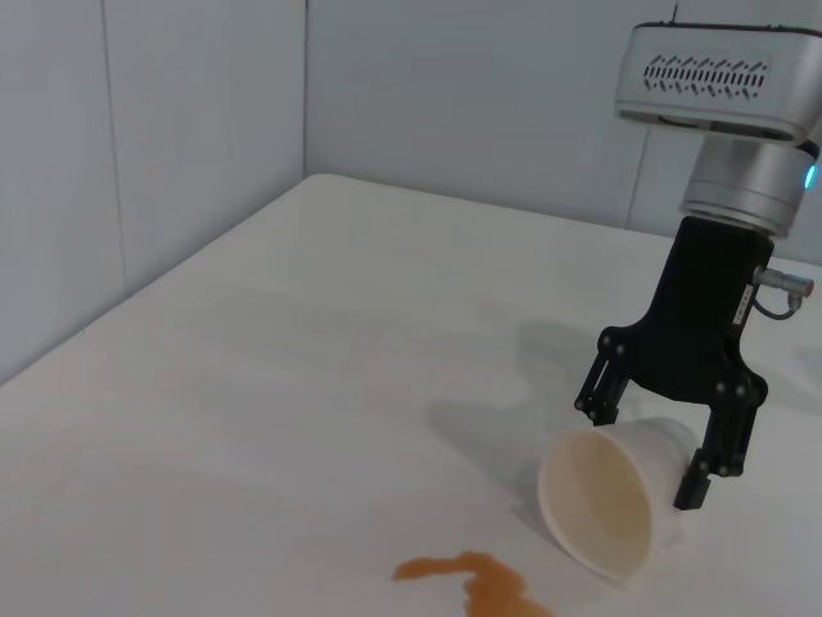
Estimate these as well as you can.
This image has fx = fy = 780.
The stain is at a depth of 39.8 centimeters.
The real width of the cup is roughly 7.6 centimeters.
